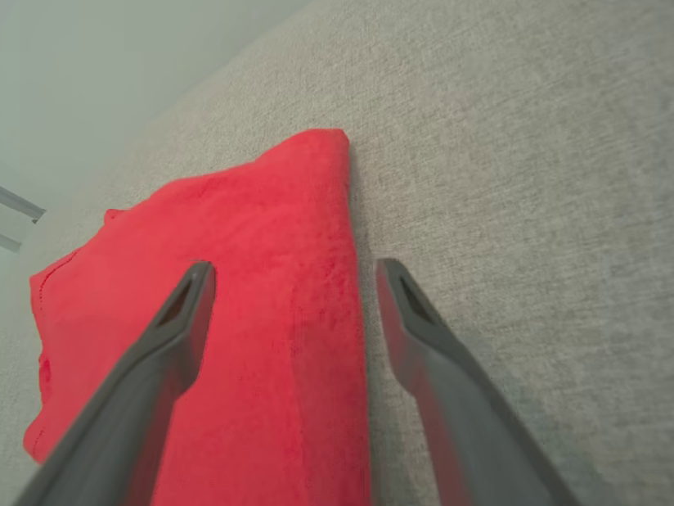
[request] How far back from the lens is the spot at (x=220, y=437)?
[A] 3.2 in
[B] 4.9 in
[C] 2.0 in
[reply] B
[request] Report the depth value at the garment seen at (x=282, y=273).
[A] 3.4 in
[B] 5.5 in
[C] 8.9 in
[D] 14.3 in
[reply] B
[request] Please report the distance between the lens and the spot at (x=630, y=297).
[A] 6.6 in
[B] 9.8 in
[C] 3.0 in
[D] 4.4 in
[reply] D
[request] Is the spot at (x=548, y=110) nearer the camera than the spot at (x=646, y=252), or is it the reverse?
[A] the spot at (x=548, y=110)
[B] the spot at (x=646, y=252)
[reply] B
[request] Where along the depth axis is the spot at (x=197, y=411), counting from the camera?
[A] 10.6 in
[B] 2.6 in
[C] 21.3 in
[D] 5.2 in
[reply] D
